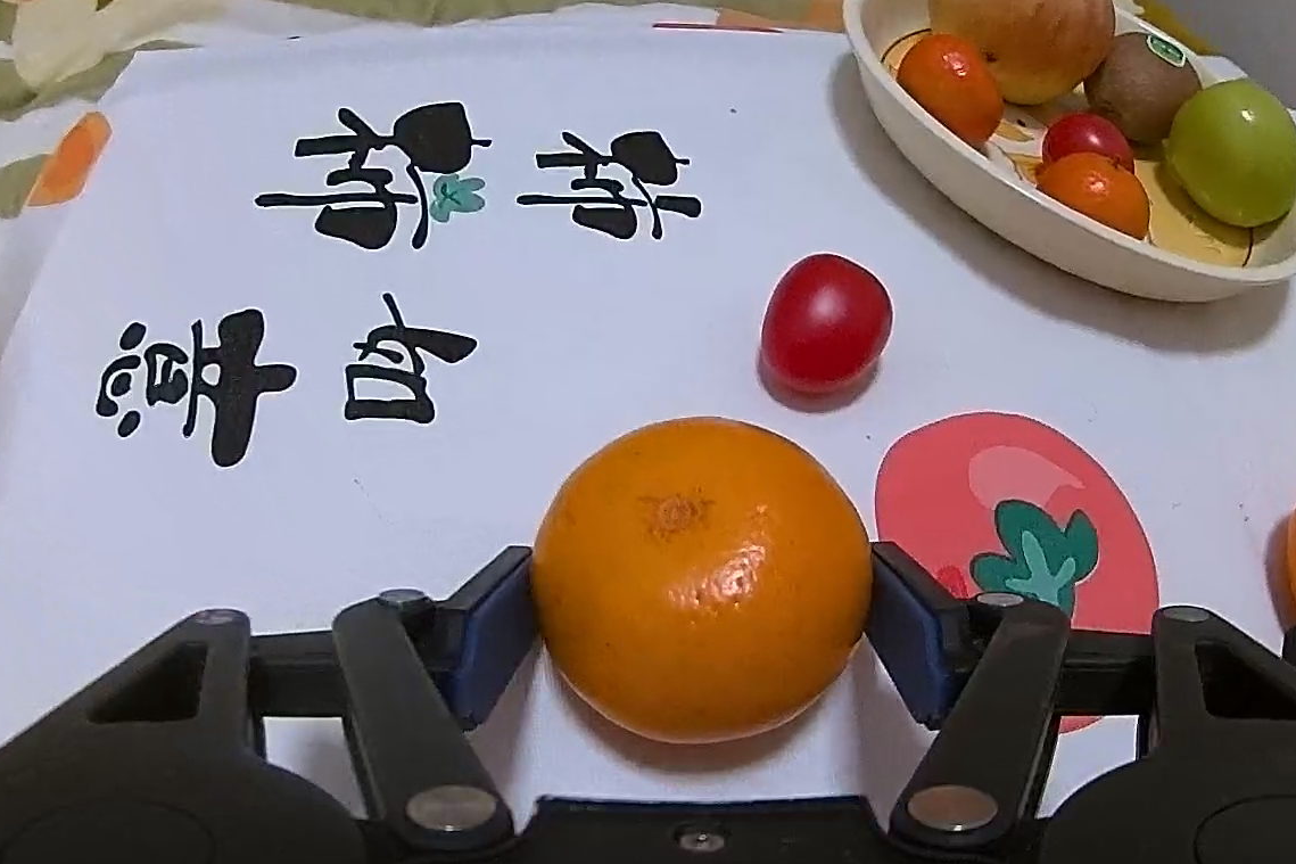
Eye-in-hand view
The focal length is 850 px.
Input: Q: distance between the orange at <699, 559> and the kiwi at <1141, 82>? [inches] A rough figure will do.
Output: roughly 11 inches
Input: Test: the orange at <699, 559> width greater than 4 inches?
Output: nope
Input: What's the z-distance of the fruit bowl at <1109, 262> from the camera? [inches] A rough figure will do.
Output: roughly 9 inches
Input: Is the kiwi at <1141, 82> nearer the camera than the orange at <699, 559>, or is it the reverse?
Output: the orange
